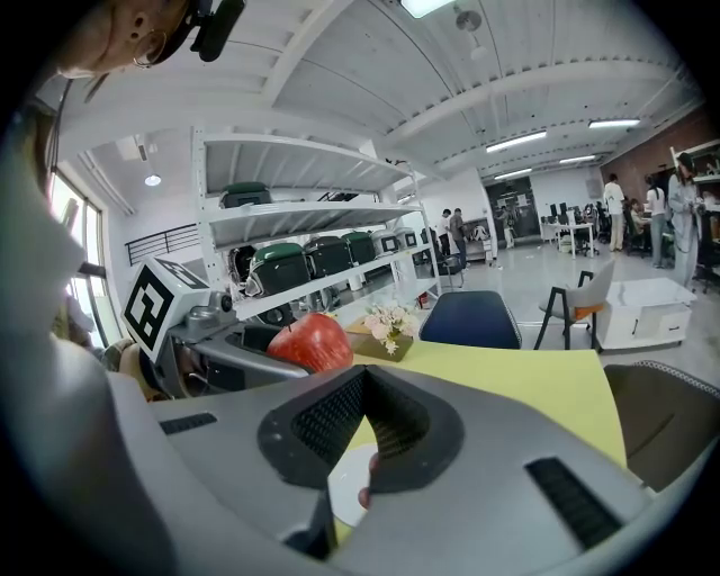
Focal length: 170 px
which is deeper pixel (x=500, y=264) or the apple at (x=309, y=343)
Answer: pixel (x=500, y=264)
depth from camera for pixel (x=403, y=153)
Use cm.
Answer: 292.4 cm
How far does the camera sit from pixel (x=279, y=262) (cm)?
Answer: 81.2 cm
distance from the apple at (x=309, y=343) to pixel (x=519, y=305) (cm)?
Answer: 287.0 cm
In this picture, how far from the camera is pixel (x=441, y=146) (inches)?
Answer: 113.5 in
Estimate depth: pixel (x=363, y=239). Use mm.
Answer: 1322 mm
